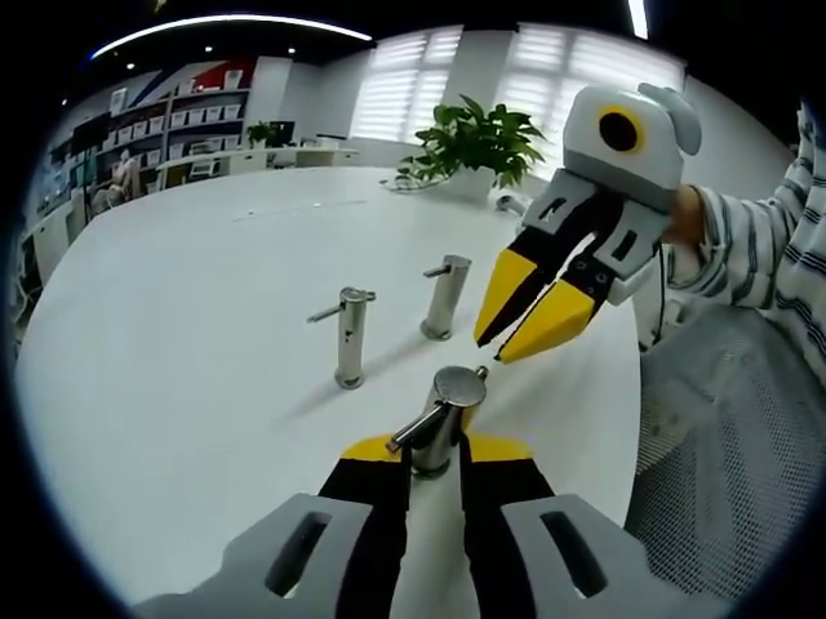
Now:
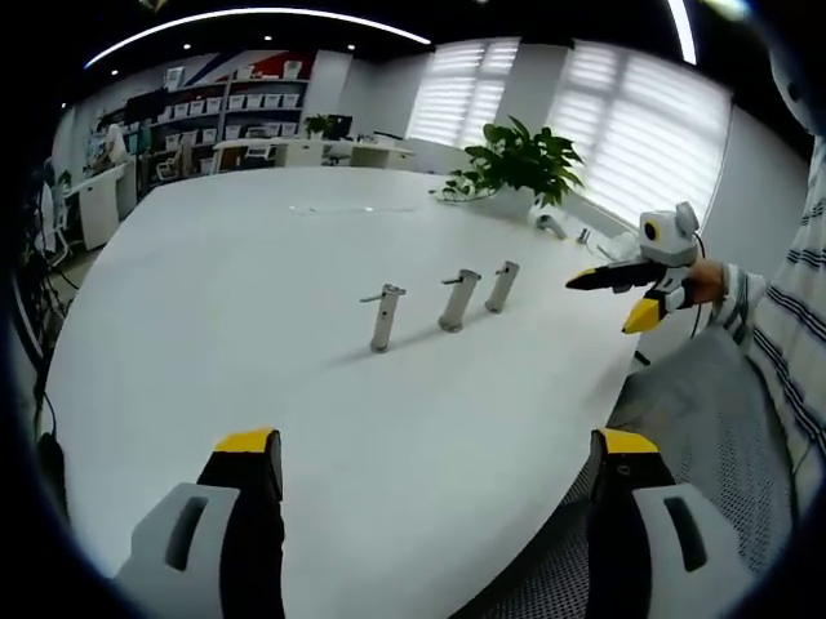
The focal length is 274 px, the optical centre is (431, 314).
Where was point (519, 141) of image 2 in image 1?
[473, 120]
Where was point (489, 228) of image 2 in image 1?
[451, 214]
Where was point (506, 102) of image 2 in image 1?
[451, 91]
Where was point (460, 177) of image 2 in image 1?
[412, 163]
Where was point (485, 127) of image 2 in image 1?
[435, 110]
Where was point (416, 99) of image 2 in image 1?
[358, 98]
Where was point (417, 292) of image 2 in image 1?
[385, 299]
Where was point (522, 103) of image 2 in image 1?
[466, 90]
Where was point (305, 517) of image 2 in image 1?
out of view
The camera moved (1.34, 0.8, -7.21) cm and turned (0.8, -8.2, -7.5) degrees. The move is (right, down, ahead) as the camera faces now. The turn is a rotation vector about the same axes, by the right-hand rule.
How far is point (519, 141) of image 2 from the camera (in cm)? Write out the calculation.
Match in image 1: (473, 120)
Lens distortion: too large to triangulate
Depth ≈ 74.7 cm
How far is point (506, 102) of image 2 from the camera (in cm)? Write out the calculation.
Match in image 1: (451, 91)
Lens distortion: too large to triangulate
Depth ≈ 221.9 cm
